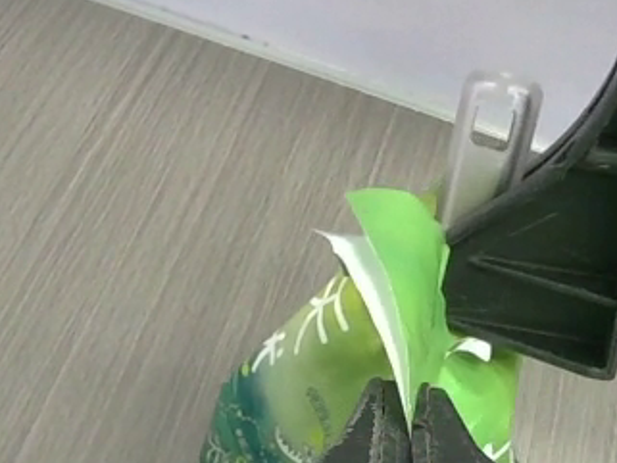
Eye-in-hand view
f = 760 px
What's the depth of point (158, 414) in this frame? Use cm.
Around 43.0 cm
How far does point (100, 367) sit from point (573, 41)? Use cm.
Around 37.9 cm
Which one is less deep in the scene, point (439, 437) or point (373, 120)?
Point (439, 437)
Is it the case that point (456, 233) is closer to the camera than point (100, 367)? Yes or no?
Yes
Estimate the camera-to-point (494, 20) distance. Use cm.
Around 53.3 cm
